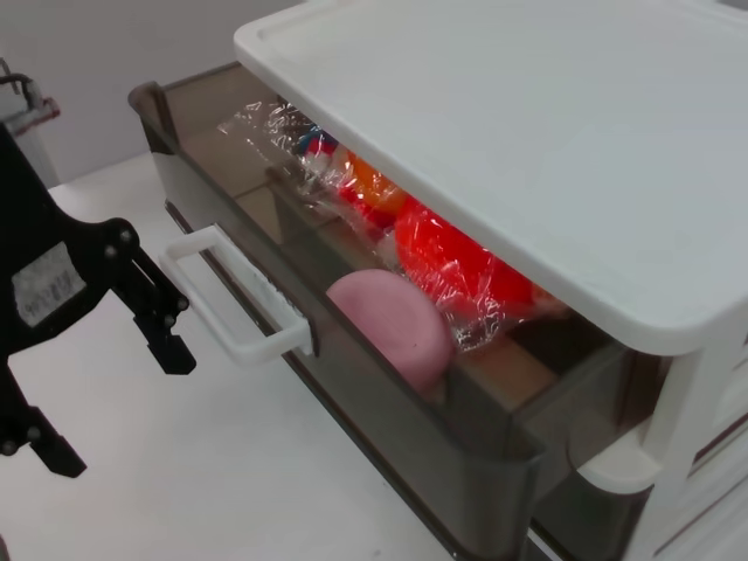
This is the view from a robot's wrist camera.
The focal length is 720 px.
For this image, determine the depth of the handle. Answer in a sentence.
Answer:
The handle has a depth from the camera of 333 mm.
Would you mind estimating how wide the handle is? Answer in a sentence.
Answer:
Edge to edge, the handle spans 37 mm.
